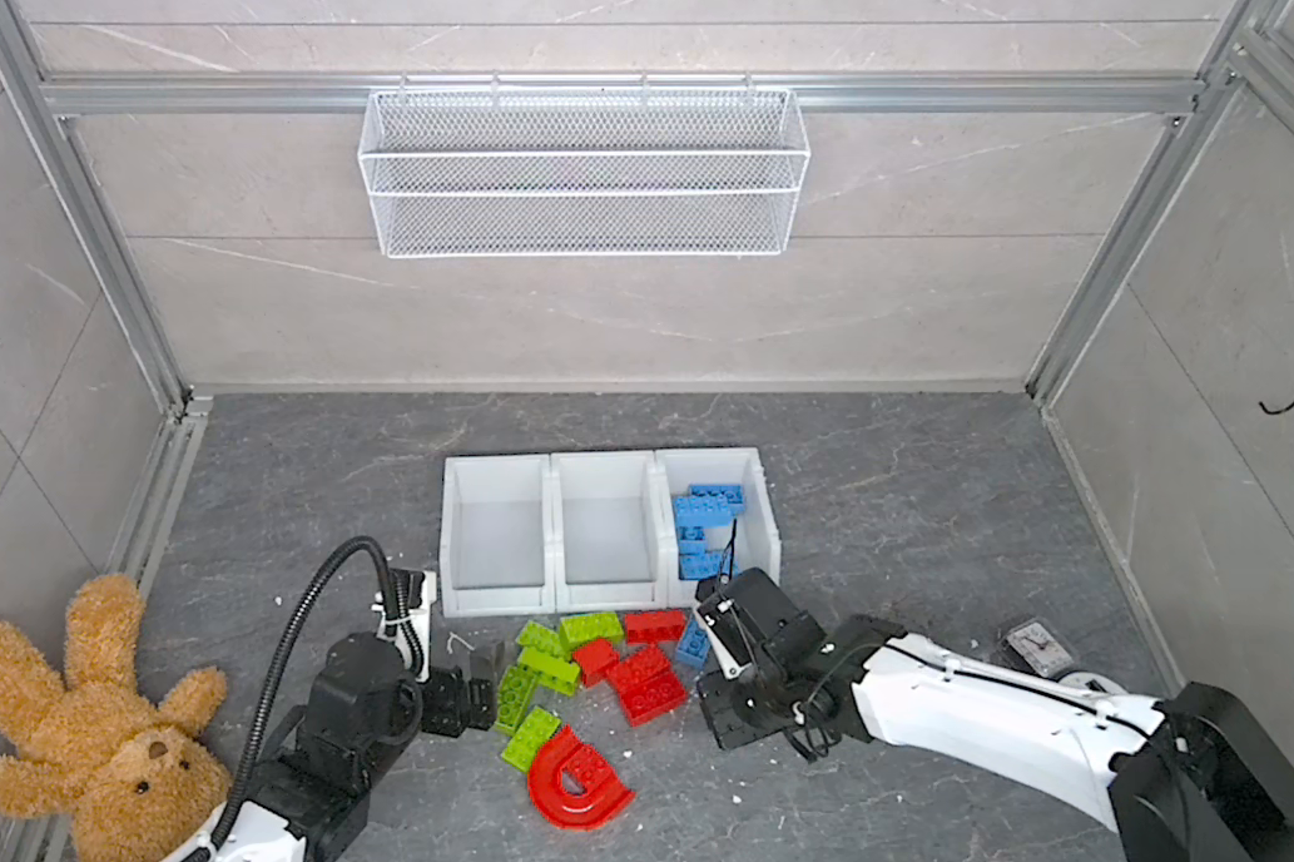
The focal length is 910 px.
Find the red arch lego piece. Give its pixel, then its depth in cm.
(574, 784), 88.6 cm
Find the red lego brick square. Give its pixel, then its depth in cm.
(595, 659), 95.2 cm
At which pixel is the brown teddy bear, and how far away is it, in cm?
(137, 776), 79.6 cm
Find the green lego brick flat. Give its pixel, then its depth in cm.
(533, 637), 98.9 cm
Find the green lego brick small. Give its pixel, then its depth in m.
(520, 751), 0.903 m
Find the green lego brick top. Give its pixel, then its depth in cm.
(575, 630), 96.5 cm
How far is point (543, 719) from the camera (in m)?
0.928
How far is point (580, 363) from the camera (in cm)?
123.7
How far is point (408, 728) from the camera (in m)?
0.731
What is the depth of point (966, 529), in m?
1.095
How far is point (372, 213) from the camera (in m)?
0.915
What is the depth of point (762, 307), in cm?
117.0
